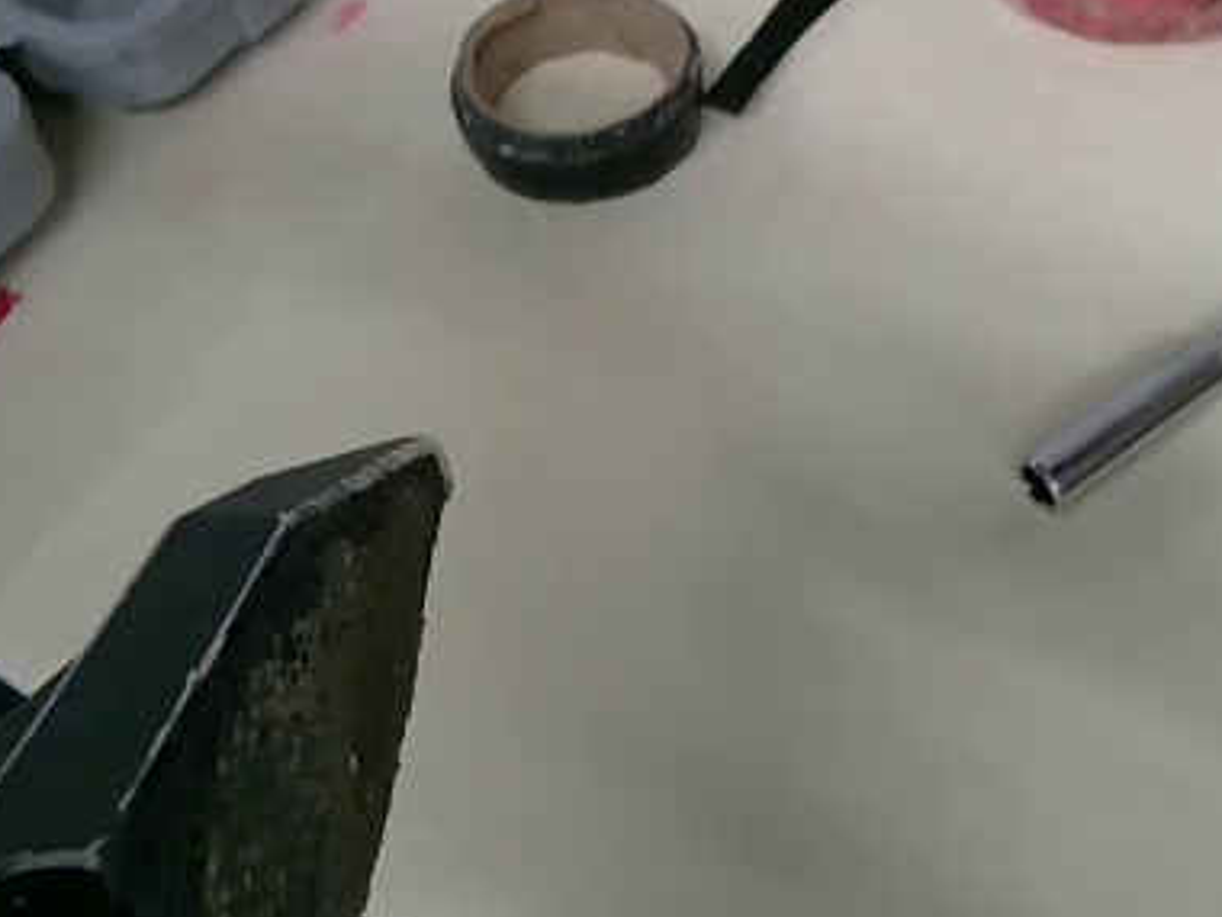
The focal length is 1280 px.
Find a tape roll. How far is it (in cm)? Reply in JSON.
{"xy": [564, 17], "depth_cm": 23.1}
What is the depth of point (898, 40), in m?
0.233
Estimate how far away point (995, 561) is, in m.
0.172
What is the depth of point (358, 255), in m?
0.204
